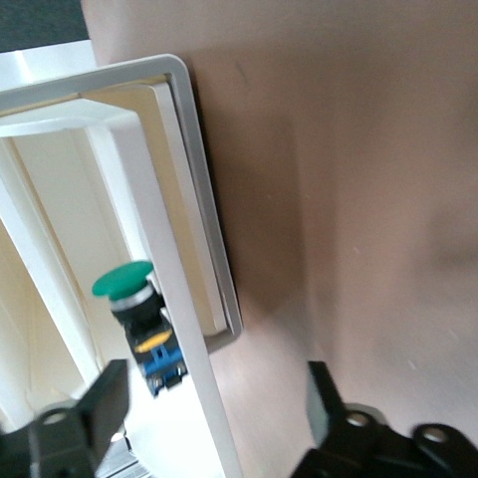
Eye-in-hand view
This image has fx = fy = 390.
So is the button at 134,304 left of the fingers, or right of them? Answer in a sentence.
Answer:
For the button at 134,304, it's left.
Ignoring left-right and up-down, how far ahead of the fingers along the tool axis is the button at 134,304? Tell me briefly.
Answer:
Estimated 7.9 cm.
